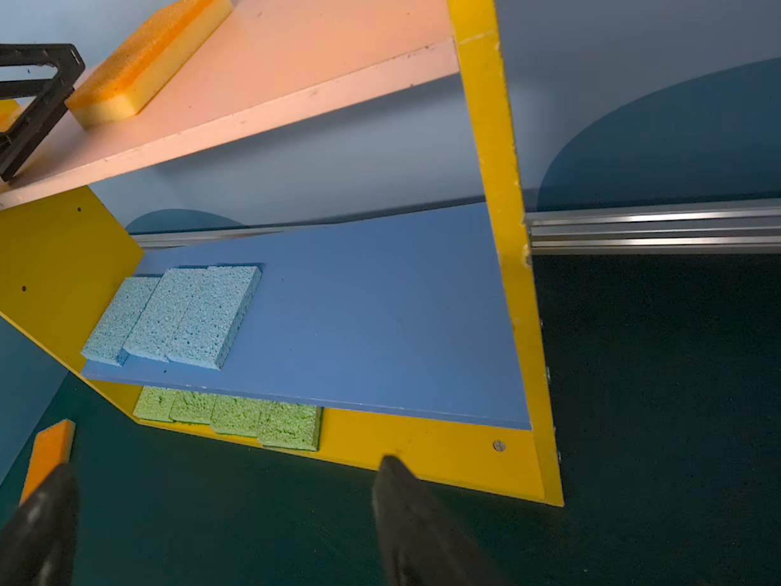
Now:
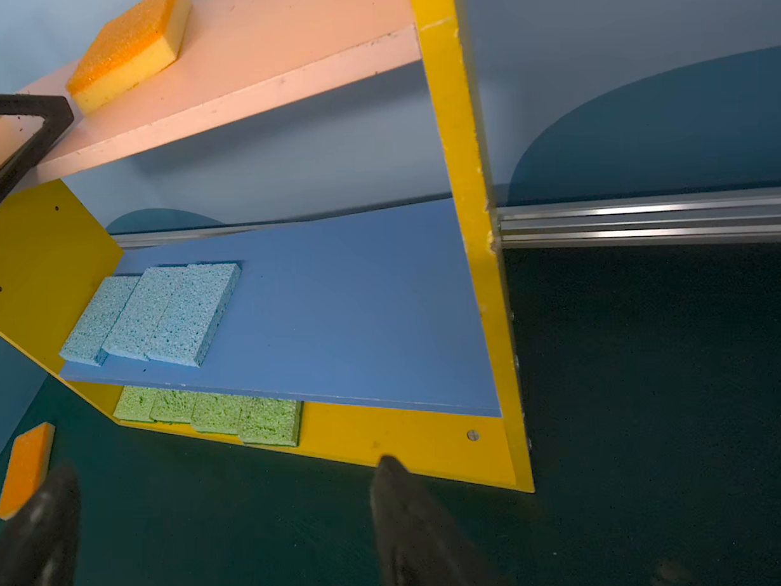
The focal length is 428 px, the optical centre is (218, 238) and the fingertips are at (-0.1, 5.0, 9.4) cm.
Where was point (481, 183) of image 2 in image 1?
[518, 195]
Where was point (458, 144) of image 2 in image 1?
[495, 157]
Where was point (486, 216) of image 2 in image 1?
[522, 229]
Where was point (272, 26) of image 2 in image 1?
[306, 35]
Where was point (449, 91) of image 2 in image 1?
[487, 104]
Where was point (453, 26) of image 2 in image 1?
[494, 39]
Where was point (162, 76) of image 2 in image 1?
[191, 84]
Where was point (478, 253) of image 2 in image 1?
[512, 265]
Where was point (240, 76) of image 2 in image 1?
[271, 86]
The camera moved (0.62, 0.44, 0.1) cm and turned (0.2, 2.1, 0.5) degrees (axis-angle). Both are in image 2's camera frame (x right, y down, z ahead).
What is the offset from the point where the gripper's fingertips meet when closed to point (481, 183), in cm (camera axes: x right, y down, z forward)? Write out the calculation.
In image 1: (518, 195)
Lens distortion: small
With the camera's turn undone = (518, 195) rotated by (-0.2, -2.1, -0.5) degrees = (495, 195)
Disparity in x = 495 − 481 = 14 px
Pixels from centre = 495 − 218 = 277 px
Depth = (focal length × move right − pixels from centre × move ahead) / disparity = (428 × 0.62 − 277 × 0.1) / 14 = (265.36 − 27.7) / 14 = 237.66 / 14 = 17.0 cm
Right of the camera ≈ 10.5 cm
Down from the camera ≈ -2.0 cm
From the fingertips = (right, down, depth) − fingertips = (10.5, -2.0, 17.0) − (-0.1, 5.0, 9.4) = (10.6, -7.0, 7.6) cm
Between the fingers? no
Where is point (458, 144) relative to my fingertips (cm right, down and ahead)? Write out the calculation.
In image 1: (495, 157)
Lens distortion: small
With the camera's turn undone = (495, 157) rotated by (-0.2, -2.1, -0.5) degrees = (472, 158)
Disparity in x = 472 − 458 = 14 px
Pixels from centre = 472 − 218 = 254 px
Depth = (focal length × move right − pixels from centre × move ahead) / disparity = (428 × 0.62 − 254 × 0.1) / 14 = (265.36 − 25.4) / 14 = 239.96 / 14 = 17.1 cm
Right of the camera ≈ 9.6 cm
Down from the camera ≈ -3.5 cm
From the fingertips = (right, down, depth) − fingertips = (9.6, -3.5, 17.1) − (-0.1, 5.0, 9.4) = (9.7, -8.5, 7.7) cm
Between the fingers? no
